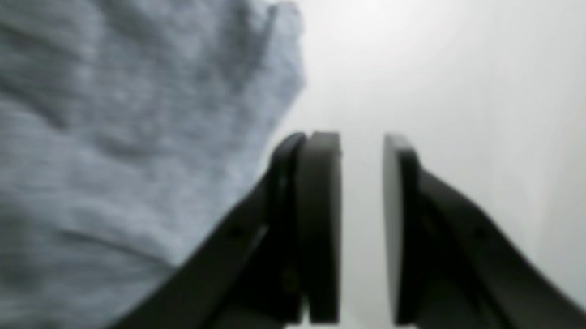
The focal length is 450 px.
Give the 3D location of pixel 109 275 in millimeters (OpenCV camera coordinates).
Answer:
(-67, 42, 174)

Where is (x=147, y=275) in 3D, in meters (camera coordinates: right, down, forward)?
(-0.056, 0.044, 0.181)

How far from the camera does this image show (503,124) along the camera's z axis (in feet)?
0.94

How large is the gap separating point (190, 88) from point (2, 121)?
0.06m

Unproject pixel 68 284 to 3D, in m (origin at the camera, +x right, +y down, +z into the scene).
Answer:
(-0.077, 0.042, 0.165)

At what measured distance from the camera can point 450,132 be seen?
26.2cm

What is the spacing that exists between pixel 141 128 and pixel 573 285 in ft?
1.08

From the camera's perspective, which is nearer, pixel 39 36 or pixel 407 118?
pixel 39 36

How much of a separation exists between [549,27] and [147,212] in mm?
304

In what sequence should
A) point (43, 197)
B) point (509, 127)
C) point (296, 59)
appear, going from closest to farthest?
point (43, 197) < point (296, 59) < point (509, 127)

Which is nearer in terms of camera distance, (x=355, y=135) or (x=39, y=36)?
(x=39, y=36)

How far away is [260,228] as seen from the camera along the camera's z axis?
0.09 m

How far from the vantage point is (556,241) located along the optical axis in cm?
31.0

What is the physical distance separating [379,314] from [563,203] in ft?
0.62

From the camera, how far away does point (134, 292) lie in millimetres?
179

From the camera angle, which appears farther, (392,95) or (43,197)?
(392,95)

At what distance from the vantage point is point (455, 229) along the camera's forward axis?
0.255ft

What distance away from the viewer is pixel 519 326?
0.06 m

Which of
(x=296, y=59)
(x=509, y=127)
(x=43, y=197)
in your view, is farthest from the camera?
(x=509, y=127)

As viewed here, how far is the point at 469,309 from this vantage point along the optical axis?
0.07 m

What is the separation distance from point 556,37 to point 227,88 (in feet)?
0.85

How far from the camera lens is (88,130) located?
0.17 m
